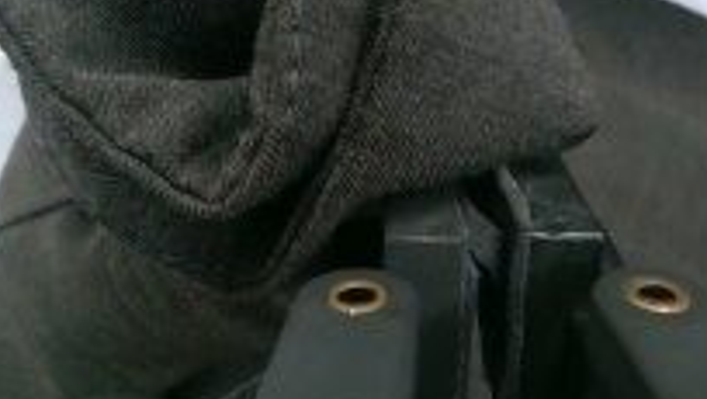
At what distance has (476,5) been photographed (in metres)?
0.092

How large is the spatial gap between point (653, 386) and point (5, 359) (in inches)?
6.42

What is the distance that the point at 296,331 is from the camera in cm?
7.0

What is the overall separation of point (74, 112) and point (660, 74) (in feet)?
0.857

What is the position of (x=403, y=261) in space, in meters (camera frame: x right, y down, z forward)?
(0.006, 0.007, 0.084)

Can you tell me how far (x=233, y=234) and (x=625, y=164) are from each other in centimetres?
19.8

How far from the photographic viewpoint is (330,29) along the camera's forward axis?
0.086 metres

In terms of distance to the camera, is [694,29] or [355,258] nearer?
[355,258]

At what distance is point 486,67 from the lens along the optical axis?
0.093m

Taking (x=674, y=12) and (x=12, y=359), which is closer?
(x=12, y=359)

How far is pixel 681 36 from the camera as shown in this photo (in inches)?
12.04

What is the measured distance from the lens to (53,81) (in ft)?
0.313

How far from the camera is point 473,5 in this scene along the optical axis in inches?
3.62

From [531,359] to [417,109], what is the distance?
0.032 metres

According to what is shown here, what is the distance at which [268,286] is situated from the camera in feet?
0.317

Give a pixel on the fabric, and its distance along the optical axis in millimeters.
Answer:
[341,67], 88 millimeters

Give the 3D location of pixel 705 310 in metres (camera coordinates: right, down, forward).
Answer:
(0.034, 0.011, 0.072)

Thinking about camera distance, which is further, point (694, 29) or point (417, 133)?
point (694, 29)
